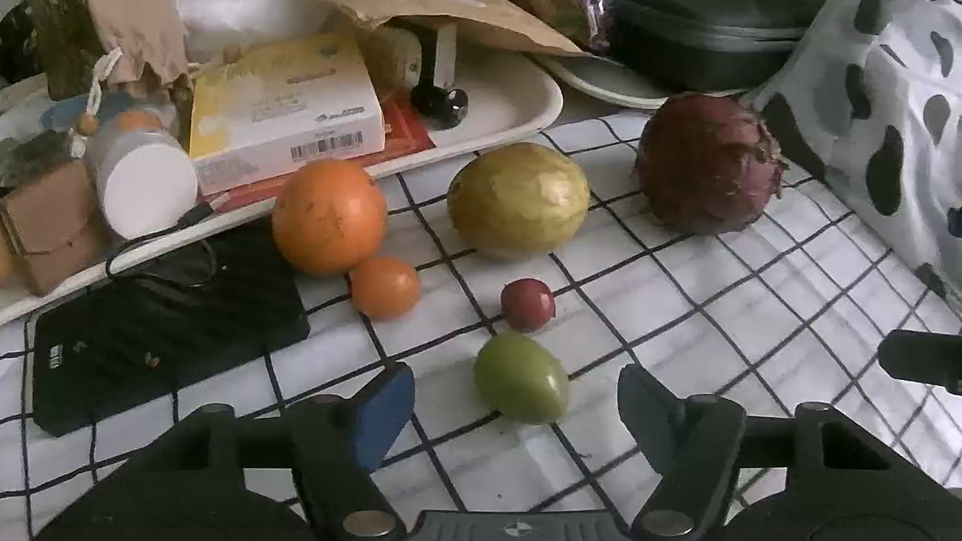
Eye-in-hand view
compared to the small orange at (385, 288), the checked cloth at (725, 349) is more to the right in this shot.
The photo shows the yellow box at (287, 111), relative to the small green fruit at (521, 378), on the left.
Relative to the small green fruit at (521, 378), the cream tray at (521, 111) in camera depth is farther.
